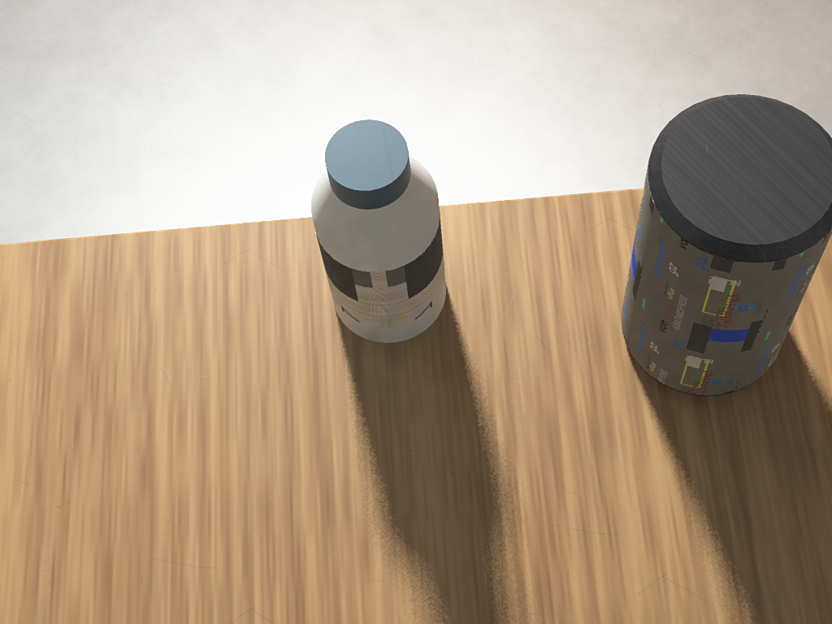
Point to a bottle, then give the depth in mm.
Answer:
(379, 233), 486 mm

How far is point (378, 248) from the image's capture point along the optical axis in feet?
1.61

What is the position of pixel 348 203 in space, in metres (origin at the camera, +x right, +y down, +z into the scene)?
(-0.024, -0.039, 0.479)

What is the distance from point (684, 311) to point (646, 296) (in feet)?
0.07

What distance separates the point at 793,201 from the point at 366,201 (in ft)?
0.48

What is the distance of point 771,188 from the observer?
44.1 cm

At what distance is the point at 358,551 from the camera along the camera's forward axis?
0.52 meters

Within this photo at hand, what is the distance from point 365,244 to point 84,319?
0.498 ft

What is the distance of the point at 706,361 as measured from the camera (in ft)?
1.66

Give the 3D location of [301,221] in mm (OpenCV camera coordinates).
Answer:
(-50, -40, 588)

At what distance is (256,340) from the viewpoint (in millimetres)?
563

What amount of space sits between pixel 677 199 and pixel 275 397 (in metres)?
0.20

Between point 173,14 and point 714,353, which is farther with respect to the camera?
point 173,14

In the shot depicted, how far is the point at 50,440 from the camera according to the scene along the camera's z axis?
548 millimetres

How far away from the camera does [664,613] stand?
1.648 ft

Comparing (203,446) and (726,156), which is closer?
(726,156)

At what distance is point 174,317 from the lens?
0.57 m
